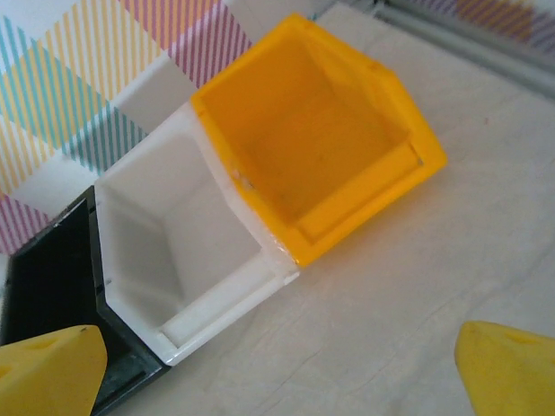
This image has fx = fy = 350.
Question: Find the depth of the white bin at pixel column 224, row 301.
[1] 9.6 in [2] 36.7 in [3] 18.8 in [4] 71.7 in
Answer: 1

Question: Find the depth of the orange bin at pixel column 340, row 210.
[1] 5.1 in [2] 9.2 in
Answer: 2

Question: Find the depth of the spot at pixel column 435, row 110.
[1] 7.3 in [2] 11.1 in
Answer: 2

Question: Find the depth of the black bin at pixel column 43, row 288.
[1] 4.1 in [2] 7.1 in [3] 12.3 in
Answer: 3

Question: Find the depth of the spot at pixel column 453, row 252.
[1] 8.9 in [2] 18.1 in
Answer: 1

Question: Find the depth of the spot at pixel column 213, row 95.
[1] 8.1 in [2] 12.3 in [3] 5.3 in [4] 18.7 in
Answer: 2

